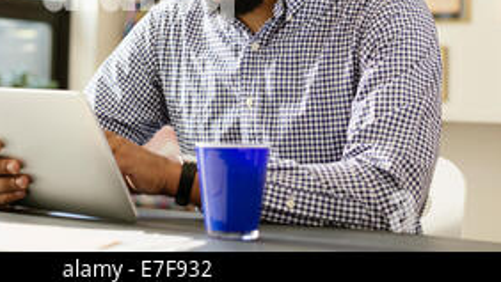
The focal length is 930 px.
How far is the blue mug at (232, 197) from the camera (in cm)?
99.5
